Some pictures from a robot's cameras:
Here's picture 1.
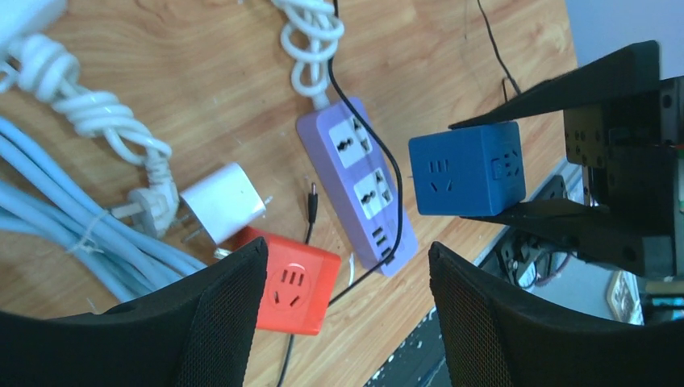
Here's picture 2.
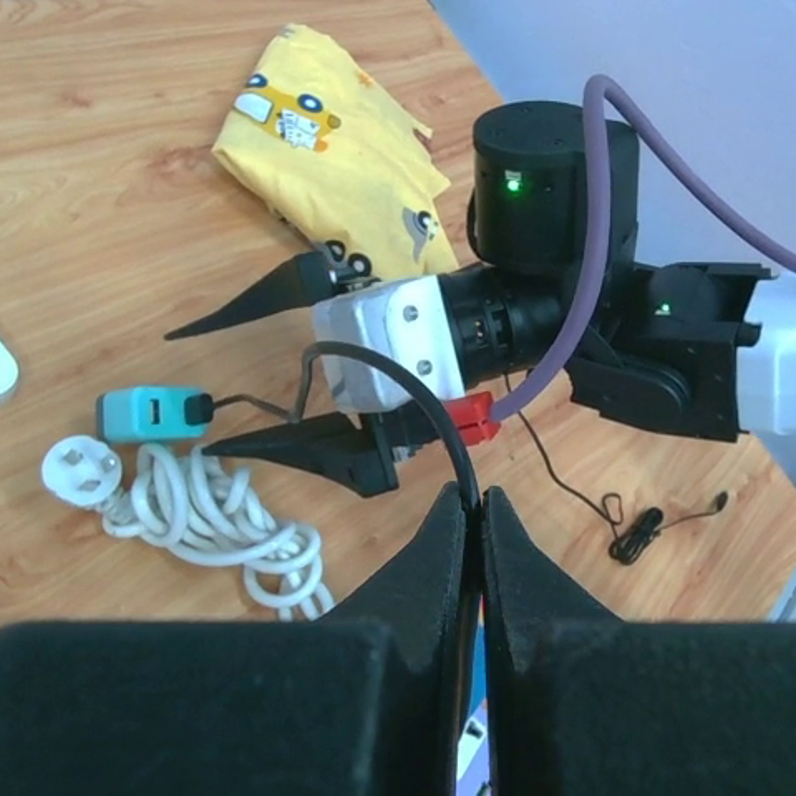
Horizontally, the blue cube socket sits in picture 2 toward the left.
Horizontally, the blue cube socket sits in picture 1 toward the right.
